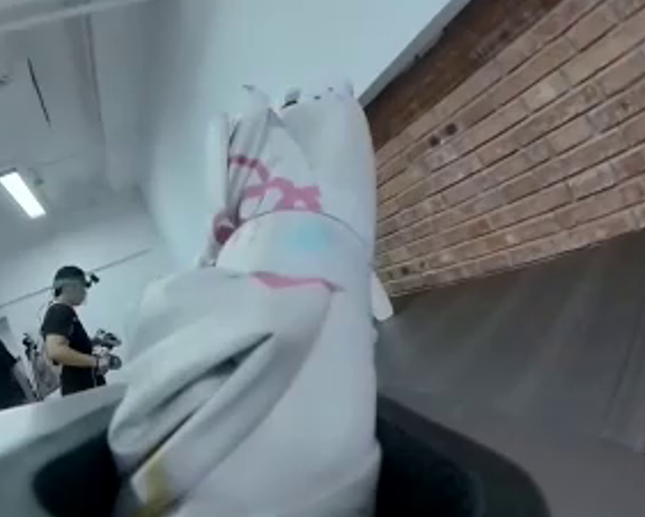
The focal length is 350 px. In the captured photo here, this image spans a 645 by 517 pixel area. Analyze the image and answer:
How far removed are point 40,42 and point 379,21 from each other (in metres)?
2.559

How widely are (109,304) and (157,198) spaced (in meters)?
1.793

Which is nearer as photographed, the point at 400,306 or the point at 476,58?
the point at 476,58

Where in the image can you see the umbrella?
(260, 387)

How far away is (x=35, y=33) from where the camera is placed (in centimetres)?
161.5

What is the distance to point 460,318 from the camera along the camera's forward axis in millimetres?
879

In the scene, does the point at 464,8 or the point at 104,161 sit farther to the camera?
the point at 104,161

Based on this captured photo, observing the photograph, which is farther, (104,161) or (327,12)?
(104,161)

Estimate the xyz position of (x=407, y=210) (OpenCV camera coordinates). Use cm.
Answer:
(30.6, -16.8, 124.3)

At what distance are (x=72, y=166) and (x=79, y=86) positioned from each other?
1475mm

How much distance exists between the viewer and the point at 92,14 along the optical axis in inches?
65.29

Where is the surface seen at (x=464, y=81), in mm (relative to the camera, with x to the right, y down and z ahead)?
(410, -474, 879)

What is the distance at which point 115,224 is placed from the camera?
14.766 feet

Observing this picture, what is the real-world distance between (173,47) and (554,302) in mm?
2366

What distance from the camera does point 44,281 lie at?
3.903 meters

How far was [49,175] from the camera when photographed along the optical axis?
3291mm

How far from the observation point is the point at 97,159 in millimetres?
3645

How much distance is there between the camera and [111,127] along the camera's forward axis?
3020 mm
